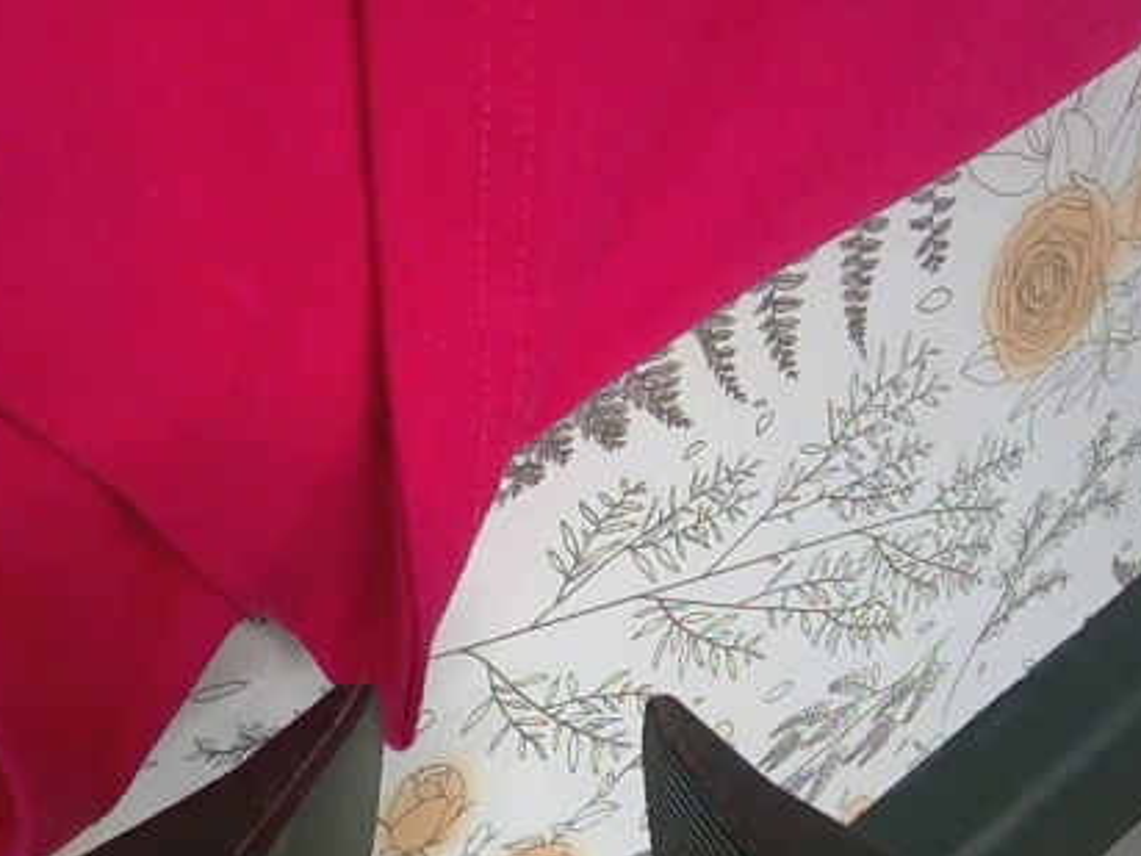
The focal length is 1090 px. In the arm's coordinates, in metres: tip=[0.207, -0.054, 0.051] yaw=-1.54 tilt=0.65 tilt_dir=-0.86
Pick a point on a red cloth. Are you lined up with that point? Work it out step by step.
Red cloth: at (131, 275)
Where the gripper would land if it went straight down: (430, 643)
Error right in the image ≈ -0.034 m
Error up in the image ≈ 0.058 m
Image right, in the arm's axes = (cos(yaw), sin(yaw)) = (cos(-1.54), sin(-1.54)) = (0.031, -1.000)
Image up, in the arm's axes = (-sin(yaw), cos(yaw)) = (1.000, 0.031)
Move = error right × image right + error up × image up = -0.034 × (0.031, -1.000) + 0.058 × (1.000, 0.031) = (0.057, 0.036) m
Target = tip + move = (0.207, -0.054) + (0.057, 0.036) = (0.264, -0.018) m
Length of the move = √(0.057² + 0.036²) = 0.067 m
Lined up (within 0.02 m)? 0.067 ≥ 0.02, so no
